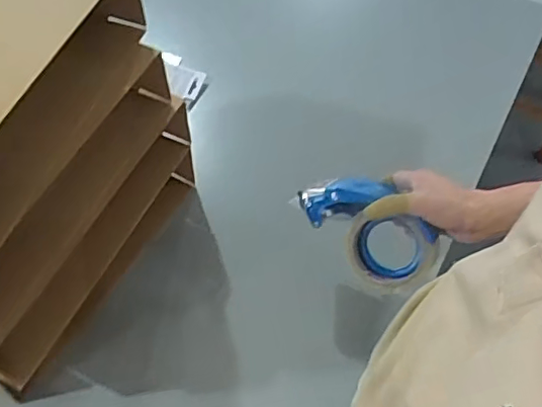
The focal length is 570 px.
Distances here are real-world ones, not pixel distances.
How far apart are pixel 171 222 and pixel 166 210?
0.085ft

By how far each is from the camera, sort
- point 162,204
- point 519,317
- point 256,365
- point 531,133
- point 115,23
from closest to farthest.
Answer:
point 519,317, point 115,23, point 256,365, point 162,204, point 531,133

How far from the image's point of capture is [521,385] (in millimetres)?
265

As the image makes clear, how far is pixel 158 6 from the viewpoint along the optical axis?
1048 millimetres

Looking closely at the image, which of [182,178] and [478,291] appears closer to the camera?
[478,291]

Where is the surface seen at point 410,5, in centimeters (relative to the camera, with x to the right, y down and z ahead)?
(27.7, -39.4, 113.4)

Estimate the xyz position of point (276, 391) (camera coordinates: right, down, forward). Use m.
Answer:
(0.006, 0.212, 0.642)

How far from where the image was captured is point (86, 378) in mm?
645

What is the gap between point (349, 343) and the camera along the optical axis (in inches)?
26.54

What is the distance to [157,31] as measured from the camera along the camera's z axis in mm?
1004

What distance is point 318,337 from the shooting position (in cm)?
67.7

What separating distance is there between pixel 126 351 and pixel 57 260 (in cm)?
16.8

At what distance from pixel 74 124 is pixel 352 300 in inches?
15.11

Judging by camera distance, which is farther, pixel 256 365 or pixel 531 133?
pixel 531 133

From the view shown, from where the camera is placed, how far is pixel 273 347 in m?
0.666

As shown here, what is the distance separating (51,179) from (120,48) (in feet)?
0.526

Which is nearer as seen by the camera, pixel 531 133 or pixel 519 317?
pixel 519 317

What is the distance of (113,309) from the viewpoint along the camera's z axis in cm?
68.3

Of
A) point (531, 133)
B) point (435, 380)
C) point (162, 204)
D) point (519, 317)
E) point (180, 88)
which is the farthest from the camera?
point (531, 133)

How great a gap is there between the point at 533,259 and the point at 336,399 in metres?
0.410

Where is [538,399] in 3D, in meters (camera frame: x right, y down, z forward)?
(0.117, 0.086, 0.249)

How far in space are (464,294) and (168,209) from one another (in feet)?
1.559

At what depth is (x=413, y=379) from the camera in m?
0.415
